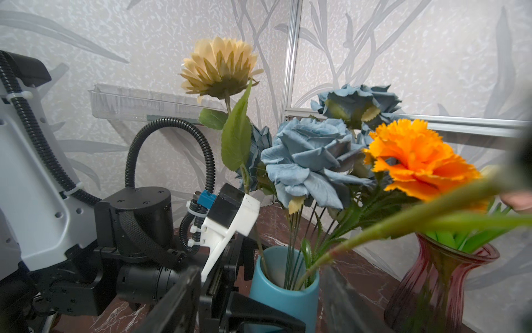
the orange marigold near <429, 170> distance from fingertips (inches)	4.3
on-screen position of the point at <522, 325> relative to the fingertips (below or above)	below
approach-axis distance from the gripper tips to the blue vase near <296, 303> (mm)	45
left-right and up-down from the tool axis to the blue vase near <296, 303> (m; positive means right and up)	(0.035, -0.102)
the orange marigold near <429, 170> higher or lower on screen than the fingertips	higher
